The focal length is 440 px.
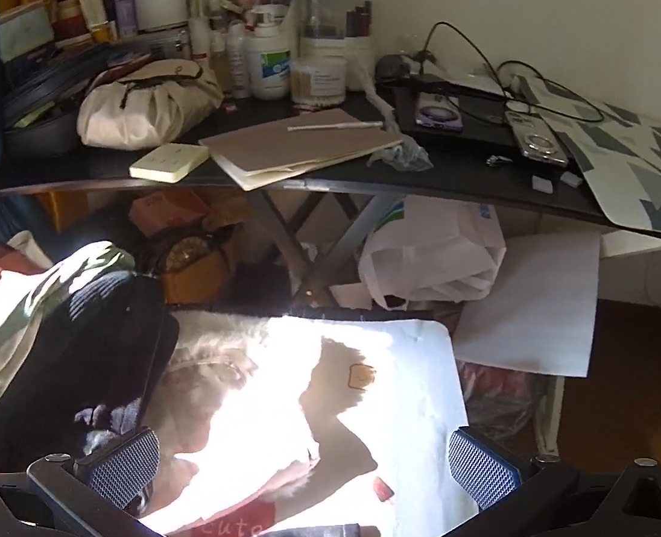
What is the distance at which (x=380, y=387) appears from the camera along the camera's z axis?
585 mm

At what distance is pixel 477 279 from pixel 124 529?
38.37 inches

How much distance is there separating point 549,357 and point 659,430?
68.8cm

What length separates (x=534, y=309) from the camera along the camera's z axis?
35.38 inches

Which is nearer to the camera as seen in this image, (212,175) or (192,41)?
(212,175)

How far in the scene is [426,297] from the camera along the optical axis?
998 millimetres

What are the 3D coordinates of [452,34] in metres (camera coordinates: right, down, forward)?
(0.293, -0.562, 0.943)

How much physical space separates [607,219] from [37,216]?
3.206 ft

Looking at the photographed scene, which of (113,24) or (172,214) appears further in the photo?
(172,214)

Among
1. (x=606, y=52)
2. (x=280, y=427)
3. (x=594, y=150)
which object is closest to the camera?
(x=280, y=427)

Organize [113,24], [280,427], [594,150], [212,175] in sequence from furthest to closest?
[113,24] → [594,150] → [212,175] → [280,427]

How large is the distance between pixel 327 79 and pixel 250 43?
0.164m

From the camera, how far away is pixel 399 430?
0.536m

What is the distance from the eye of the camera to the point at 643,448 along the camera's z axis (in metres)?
1.003

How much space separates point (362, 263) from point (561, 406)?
28.35 inches

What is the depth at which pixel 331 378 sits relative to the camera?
588 mm

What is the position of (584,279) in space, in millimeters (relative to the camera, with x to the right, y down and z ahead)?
(537, 10, 845)

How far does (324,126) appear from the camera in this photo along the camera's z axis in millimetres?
675

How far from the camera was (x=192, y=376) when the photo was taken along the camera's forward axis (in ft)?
1.776

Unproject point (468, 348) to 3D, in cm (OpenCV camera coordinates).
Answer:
(30.5, 17.0, 94.7)

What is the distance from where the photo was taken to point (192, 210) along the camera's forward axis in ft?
3.456

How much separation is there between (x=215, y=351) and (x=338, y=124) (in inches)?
15.23
